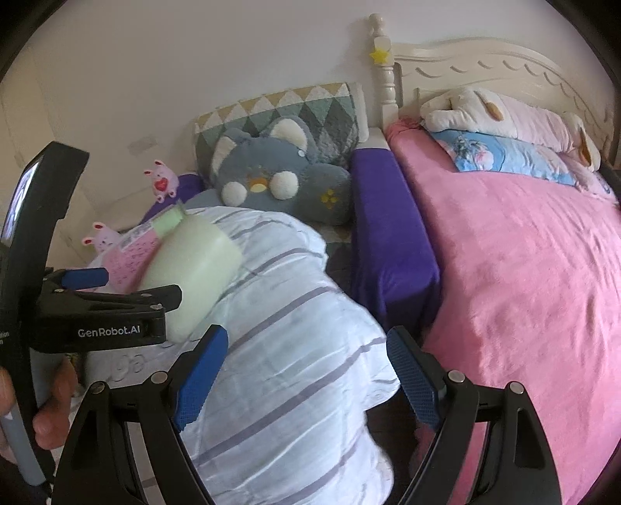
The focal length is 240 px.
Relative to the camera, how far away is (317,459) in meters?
0.120

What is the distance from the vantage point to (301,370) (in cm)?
16.2

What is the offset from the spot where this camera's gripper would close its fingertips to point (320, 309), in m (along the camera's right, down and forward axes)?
(0.011, 0.000, 0.070)

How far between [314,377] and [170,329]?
124mm

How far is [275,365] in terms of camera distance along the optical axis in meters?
0.168

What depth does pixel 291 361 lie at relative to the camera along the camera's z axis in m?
0.168

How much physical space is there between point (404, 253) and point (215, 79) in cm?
104.0

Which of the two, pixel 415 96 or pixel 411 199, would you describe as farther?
pixel 415 96

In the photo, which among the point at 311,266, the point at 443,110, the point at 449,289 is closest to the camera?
the point at 311,266

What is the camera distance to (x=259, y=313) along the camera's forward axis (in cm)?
20.2

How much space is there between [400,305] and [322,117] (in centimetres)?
67.1

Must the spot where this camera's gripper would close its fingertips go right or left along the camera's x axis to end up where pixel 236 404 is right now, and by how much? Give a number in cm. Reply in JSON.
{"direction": "left", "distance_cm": 5.2}

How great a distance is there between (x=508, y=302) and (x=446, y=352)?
14.0cm

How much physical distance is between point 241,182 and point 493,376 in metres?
0.815

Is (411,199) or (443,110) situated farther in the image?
(443,110)

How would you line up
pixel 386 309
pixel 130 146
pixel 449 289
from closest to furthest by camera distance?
pixel 449 289 < pixel 386 309 < pixel 130 146

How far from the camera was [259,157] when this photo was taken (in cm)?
70.2

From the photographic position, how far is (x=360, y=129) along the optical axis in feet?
2.368

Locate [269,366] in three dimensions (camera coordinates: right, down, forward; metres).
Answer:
(-0.027, 0.075, 0.168)

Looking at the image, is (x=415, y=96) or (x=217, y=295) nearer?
(x=217, y=295)

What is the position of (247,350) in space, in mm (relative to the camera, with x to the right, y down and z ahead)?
(-47, 67, 180)

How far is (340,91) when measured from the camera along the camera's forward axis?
27.18 inches

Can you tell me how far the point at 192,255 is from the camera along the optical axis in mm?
183

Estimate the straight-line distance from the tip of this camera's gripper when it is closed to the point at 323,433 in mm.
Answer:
76

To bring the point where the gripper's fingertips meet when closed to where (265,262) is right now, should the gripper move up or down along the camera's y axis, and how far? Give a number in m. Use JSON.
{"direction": "up", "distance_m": 0.041}

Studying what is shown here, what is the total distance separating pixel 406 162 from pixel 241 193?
530mm

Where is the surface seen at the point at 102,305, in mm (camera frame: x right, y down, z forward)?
(-102, 19, 86)
